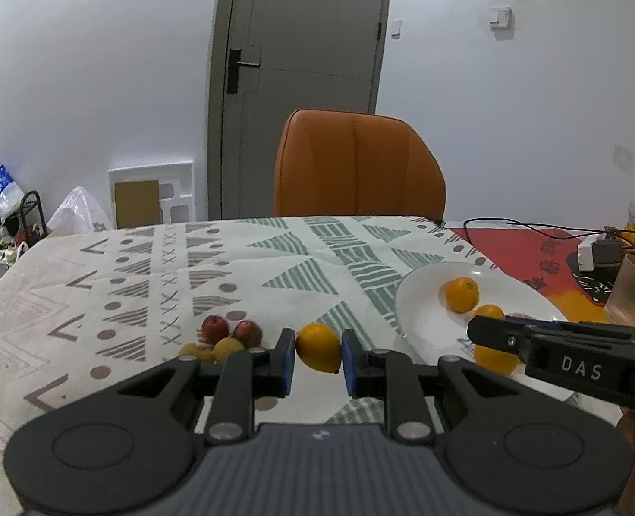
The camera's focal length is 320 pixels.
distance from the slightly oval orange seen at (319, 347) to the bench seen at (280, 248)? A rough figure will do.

approximately 28 centimeters

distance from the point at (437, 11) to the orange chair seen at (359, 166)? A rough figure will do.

approximately 98 centimeters

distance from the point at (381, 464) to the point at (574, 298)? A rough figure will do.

approximately 53 centimeters

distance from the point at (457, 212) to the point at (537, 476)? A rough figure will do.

approximately 126 centimeters

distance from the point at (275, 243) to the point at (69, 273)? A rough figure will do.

approximately 27 centimeters

